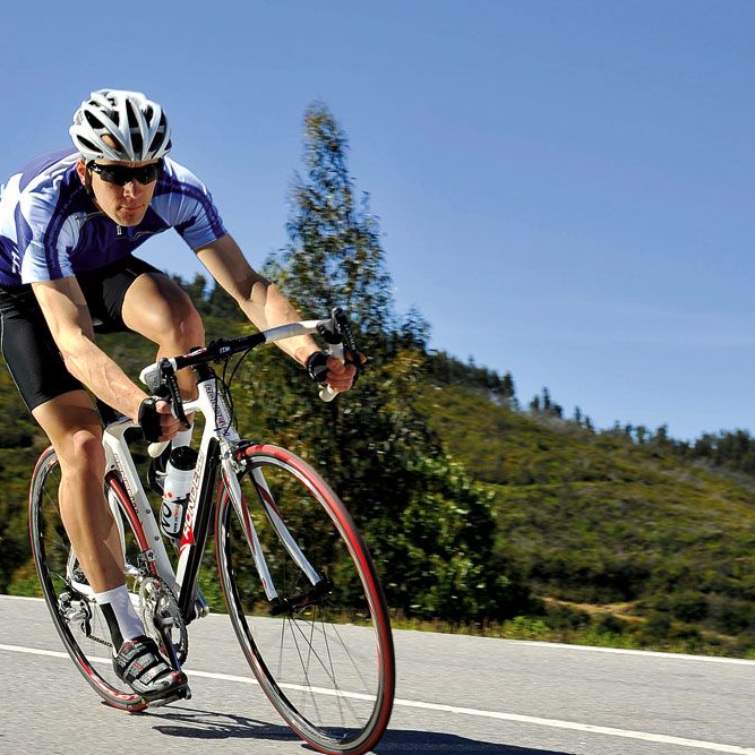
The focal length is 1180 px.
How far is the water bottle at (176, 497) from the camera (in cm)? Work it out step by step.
Edges: (185, 445), (166, 536)
Actual size ≈ 33.0 cm
Apparent size = sqrt((185 - 166)^2 + (536 - 445)^2) = 93 px
Depth = focal length * actual size / apparent size = 1180 * 33.0 / 93 = 418.7 cm
